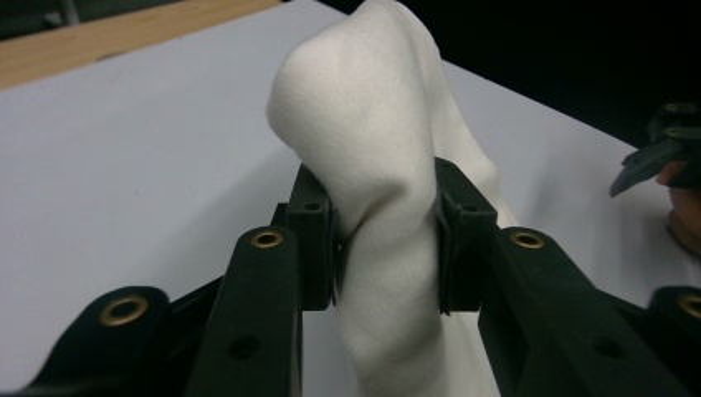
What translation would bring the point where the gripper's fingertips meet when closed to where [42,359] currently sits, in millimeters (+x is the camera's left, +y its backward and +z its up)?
(136, -34, -64)

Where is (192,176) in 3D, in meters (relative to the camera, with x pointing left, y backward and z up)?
(0.101, -0.229, 0.014)

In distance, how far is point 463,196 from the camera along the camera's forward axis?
0.286ft

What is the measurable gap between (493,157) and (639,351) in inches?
11.14

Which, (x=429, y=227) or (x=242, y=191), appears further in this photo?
(x=242, y=191)

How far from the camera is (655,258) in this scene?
0.269 metres

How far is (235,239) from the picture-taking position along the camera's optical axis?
0.671 ft

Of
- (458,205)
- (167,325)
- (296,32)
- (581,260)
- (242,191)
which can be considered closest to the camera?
(167,325)

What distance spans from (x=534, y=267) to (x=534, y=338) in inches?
0.58

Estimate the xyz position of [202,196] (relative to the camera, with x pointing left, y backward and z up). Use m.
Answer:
(0.091, -0.220, 0.002)

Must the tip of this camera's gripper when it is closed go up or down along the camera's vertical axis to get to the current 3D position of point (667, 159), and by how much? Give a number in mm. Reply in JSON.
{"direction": "up", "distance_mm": 25}

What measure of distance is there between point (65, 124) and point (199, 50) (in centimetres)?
13.8

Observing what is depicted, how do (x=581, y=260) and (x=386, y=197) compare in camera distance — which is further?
(x=581, y=260)

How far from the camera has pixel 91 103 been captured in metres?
0.252

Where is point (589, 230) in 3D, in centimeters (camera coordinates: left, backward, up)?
(-18.5, -27.6, -2.5)

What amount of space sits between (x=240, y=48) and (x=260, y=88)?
0.069 meters

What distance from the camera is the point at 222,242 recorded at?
0.659 feet

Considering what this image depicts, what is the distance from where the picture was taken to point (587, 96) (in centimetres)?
49.8

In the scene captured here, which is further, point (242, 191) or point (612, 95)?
point (612, 95)

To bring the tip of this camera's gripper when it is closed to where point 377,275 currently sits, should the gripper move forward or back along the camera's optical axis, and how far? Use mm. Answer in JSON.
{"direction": "back", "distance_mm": 25}

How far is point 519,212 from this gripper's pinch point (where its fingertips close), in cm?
20.1

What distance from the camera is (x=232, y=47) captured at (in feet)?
1.136

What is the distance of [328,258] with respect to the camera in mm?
87

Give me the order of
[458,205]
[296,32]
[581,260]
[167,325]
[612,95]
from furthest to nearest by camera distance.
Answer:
[612,95] → [296,32] → [581,260] → [458,205] → [167,325]

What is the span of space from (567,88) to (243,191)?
492 mm

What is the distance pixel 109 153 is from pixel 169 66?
11.2 cm

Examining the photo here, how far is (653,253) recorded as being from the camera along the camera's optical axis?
0.273m
